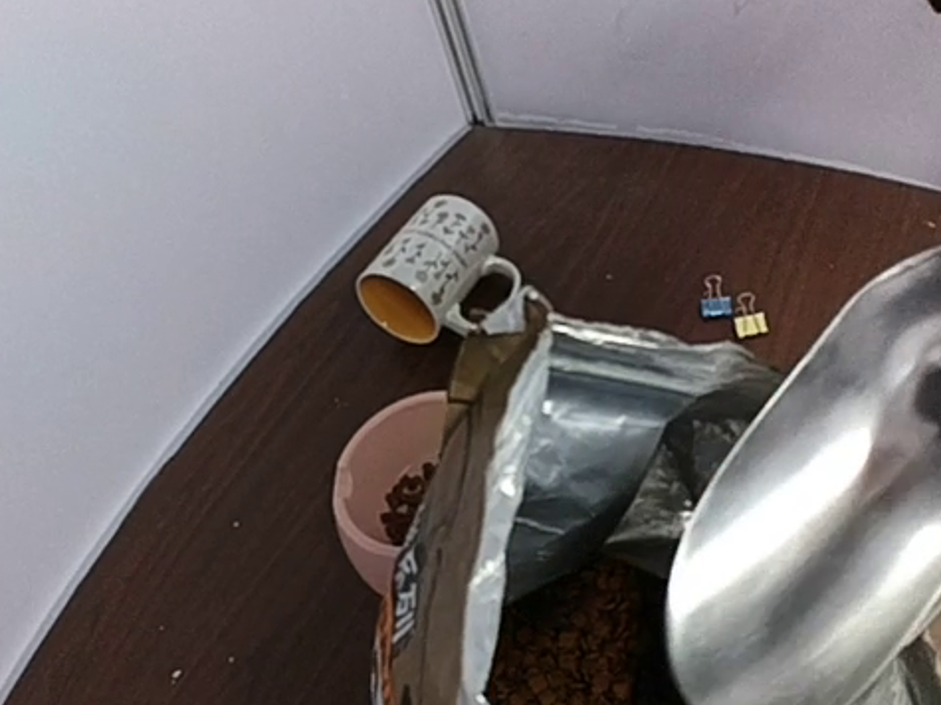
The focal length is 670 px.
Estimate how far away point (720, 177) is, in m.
0.673
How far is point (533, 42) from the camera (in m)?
0.779
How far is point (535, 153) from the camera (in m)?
0.781
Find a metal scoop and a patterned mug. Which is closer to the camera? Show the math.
Metal scoop: at (892, 460), depth: about 11.9 cm
Patterned mug: at (413, 288), depth: about 54.2 cm
Compare the depths: 11.9 < 54.2
Answer: metal scoop
